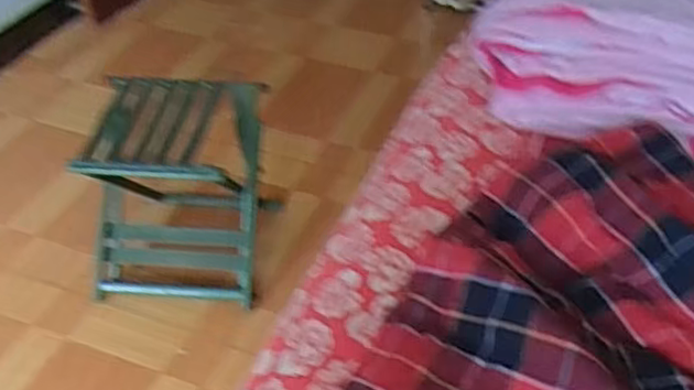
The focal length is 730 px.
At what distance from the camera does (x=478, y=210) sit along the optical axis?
1.035m

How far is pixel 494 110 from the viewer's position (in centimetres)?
124.9

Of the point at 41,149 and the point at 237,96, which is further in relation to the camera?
the point at 41,149

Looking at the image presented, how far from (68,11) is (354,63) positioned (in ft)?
2.926

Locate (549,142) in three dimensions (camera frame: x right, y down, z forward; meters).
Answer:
(0.339, -0.088, 1.218)

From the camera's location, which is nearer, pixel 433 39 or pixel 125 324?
pixel 125 324

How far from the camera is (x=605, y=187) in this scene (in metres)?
0.969

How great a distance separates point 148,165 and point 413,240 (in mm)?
572

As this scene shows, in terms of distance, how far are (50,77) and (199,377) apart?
4.092 feet

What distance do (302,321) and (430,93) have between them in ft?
1.861

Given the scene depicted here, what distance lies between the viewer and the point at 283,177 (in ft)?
5.785

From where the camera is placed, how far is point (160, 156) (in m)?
1.377

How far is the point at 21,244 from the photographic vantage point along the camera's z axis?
1659 mm

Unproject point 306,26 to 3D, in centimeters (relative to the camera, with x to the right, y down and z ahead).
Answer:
(-12.1, -50.7, 219.2)

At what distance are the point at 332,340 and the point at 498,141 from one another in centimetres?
46.4

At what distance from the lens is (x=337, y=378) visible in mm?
885

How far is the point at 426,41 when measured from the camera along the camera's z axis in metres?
2.219

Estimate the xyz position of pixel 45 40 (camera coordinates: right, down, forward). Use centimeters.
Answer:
(-90.2, -46.4, 217.7)

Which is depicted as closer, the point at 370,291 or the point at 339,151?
the point at 370,291

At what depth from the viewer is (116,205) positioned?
5.101 ft

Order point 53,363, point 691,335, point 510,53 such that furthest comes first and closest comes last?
1. point 53,363
2. point 510,53
3. point 691,335

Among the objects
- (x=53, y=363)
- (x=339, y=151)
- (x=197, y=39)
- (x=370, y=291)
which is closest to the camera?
(x=370, y=291)

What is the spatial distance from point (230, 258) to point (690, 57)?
3.083ft
